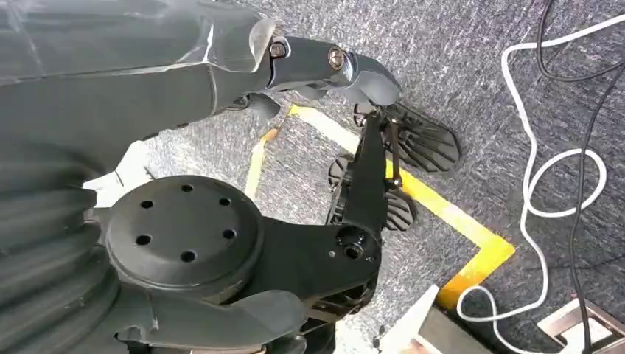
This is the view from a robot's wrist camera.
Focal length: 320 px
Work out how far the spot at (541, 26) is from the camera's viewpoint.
Roughly 48.1 cm from the viewpoint.
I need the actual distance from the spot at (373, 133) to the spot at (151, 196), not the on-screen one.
I get 40.6 cm.
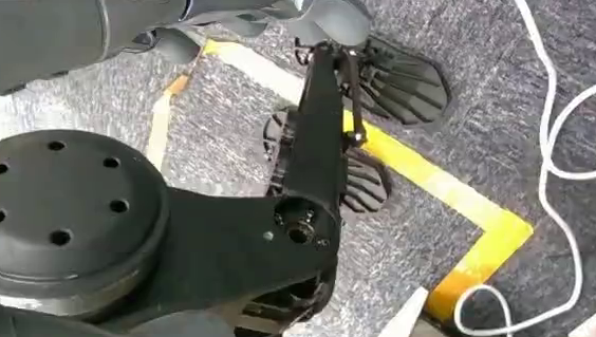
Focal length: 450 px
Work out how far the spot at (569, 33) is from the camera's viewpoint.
Roughly 55.0 cm from the viewpoint.
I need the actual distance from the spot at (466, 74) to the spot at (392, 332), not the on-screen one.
I get 47.0 cm.
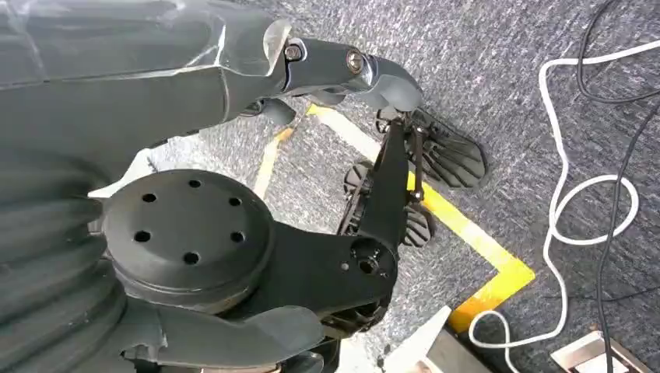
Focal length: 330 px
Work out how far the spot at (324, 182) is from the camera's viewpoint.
Roughly 91.0 cm from the viewpoint.
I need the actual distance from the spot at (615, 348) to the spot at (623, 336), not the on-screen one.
I get 2.9 cm.
